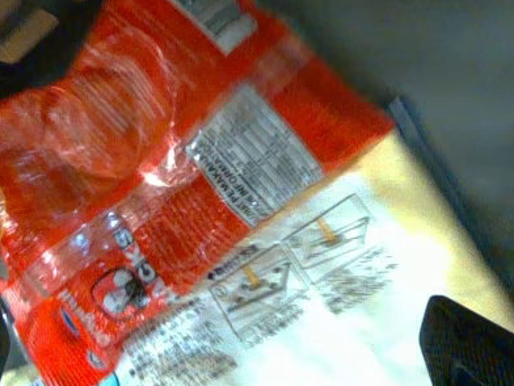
As viewed from the wrist camera, by how much is the orange-red snack packet above or below the gripper's line (cm)?
up: 0.6 cm
The orange-red snack packet, left of the hand or right of it?
left
How far from the camera would you say the orange-red snack packet is (cm)?
about 14.6 cm
